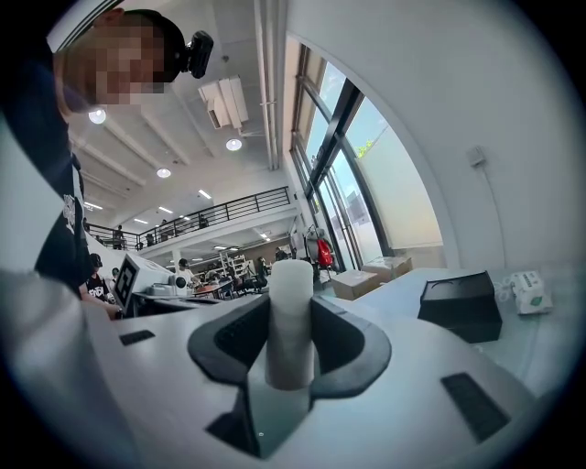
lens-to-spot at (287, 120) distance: 3.3m
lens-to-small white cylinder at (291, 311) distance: 0.1m
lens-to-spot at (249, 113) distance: 3.3m
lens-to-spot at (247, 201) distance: 5.3m
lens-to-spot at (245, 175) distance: 5.2m
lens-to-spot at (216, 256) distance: 5.3m
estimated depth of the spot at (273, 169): 5.5m
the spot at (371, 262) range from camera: 1.4m
